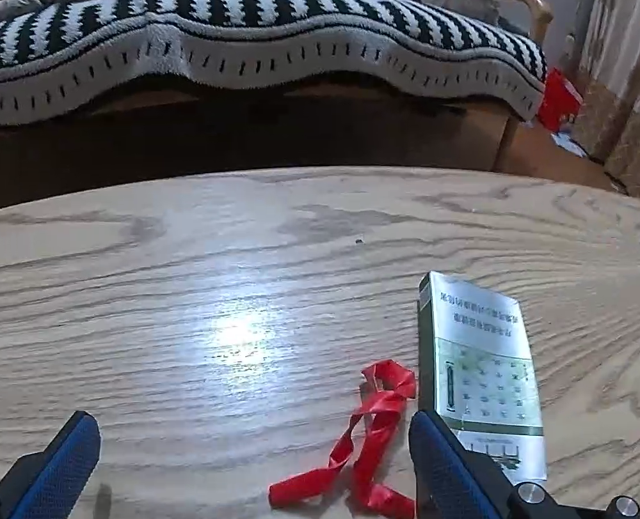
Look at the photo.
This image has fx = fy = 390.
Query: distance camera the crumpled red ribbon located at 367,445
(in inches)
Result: 4.5
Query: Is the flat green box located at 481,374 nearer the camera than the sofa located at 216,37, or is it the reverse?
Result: flat green box
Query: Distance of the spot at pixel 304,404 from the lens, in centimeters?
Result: 14.0
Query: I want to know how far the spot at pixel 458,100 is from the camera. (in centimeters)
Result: 87.3
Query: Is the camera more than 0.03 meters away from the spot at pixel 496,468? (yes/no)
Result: Yes.
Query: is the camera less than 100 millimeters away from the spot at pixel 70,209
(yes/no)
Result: No.
